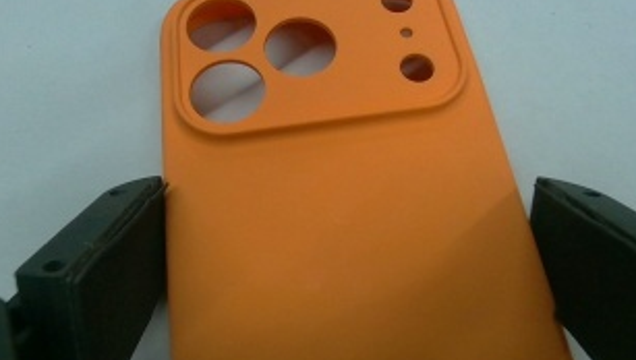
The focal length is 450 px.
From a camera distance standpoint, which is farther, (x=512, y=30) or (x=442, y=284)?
(x=512, y=30)

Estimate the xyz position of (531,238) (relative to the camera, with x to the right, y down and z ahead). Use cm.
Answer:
(4.0, 1.1, 8.5)

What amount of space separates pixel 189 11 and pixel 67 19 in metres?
0.051

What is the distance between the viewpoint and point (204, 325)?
79mm

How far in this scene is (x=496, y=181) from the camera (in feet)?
0.285

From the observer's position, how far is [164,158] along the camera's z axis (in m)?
0.087

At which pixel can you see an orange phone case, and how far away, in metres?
(326, 216), 0.084 metres

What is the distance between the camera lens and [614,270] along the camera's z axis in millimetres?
70

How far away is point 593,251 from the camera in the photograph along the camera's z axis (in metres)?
0.074

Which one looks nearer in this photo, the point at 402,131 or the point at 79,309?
the point at 79,309

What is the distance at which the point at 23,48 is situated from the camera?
0.392 ft

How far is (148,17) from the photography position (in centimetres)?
12.4

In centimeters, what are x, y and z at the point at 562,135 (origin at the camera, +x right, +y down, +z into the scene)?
(6.1, -1.1, 11.5)

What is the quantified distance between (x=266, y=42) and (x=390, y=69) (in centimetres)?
2.7

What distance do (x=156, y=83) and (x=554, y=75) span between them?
106 millimetres

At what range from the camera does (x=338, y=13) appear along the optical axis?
0.097 meters

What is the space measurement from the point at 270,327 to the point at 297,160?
31mm
